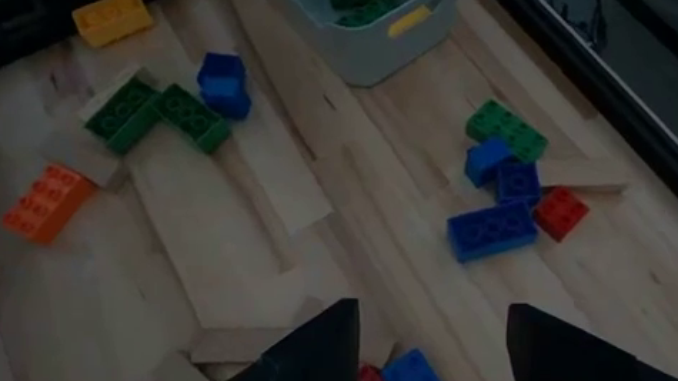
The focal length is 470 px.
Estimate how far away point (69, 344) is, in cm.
35.5
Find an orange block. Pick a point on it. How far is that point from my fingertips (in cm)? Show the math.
Where the fingertips would meet: at (439, 317), depth: about 10.9 cm
Orange block: at (63, 189), depth: about 38.0 cm
Forward = object depth - fingertip depth = 38.0 - 10.9 = 27.1 cm
Right of the fingertips: about -28.5 cm
Down from the fingertips: about -6.0 cm
Distance = sqrt(forward^2 + right^2 + down^2) = sqrt(27.1^2 + (-28.5)^2 + (-6.0)^2) = 39.8 cm
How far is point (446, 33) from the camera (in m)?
0.439
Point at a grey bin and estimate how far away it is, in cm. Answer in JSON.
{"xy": [364, 52], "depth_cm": 39.0}
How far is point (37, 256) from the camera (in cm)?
38.0
